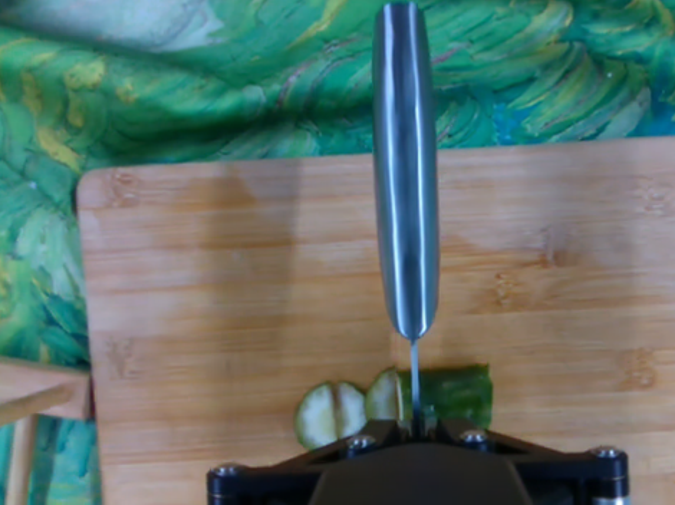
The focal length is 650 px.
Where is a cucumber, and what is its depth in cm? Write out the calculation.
Position in the image: (313, 423)
Edges: (296, 418), (335, 414)
Size in pixels = √((335 − 296)² + (418 − 414)²) = 39 px
Real size ≈ 1.8 cm
Distance from the camera = focal length × real size ÷ size in pixels = 650 × 1.8 ÷ 39 = 30.0 cm
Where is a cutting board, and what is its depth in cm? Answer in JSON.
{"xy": [621, 240], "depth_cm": 30.3}
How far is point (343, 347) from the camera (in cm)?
30.6
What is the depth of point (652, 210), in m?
0.30
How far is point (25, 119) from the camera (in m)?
0.30
